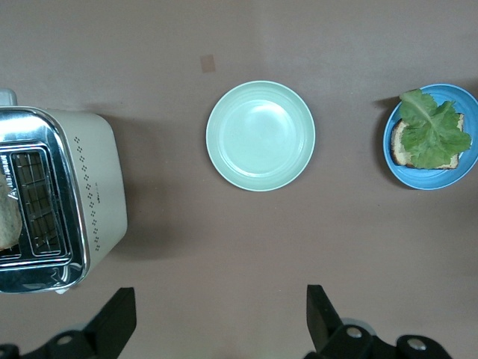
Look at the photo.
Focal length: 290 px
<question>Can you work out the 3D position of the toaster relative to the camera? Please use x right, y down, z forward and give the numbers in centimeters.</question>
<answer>(-23.0, -1.6, 36.6)</answer>
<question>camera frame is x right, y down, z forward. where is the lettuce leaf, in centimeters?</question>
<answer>(35.3, -8.1, 53.1)</answer>
